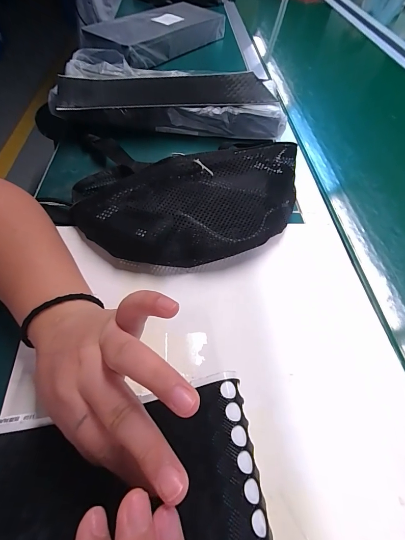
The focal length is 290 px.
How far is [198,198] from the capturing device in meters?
0.312

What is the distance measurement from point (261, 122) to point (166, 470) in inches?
18.03

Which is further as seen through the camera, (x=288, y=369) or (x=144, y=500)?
(x=288, y=369)

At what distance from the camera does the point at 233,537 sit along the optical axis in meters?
0.154

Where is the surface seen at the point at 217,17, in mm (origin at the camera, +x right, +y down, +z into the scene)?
(38, -658, 701)

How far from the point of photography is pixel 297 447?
9.53 inches

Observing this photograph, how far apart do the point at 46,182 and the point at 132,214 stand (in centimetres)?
16.3

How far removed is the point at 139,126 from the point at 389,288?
0.416 meters

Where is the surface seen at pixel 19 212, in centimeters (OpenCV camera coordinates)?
(-16.8, -5.4, 25.7)

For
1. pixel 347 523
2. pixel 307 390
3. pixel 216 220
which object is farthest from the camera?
pixel 216 220

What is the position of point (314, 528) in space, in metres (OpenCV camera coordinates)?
(0.076, 0.176, 0.216)

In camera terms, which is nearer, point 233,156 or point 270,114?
point 233,156

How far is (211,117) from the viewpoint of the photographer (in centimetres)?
43.4

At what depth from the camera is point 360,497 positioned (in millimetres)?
229

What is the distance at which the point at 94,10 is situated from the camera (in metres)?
1.147

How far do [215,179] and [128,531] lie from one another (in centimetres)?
29.0

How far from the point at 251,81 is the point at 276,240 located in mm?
337

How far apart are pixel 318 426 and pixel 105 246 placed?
25.8 cm

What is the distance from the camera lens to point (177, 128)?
1.456ft

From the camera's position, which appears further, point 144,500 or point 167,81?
point 167,81

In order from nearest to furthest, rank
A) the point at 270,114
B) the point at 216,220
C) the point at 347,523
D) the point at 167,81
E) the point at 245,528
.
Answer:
1. the point at 245,528
2. the point at 347,523
3. the point at 216,220
4. the point at 270,114
5. the point at 167,81

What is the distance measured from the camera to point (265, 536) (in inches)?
6.11

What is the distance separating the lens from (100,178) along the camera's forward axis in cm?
35.3
